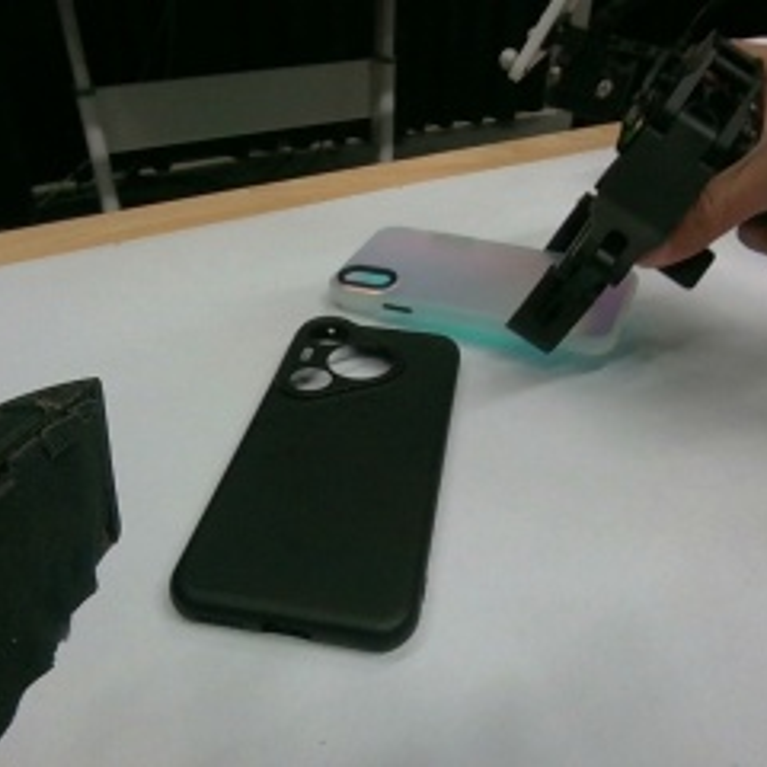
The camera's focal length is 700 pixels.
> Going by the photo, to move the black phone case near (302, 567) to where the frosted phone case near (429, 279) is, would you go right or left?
Right.
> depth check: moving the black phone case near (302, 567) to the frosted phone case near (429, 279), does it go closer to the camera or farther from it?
Farther.
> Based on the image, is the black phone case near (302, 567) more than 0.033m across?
Yes.
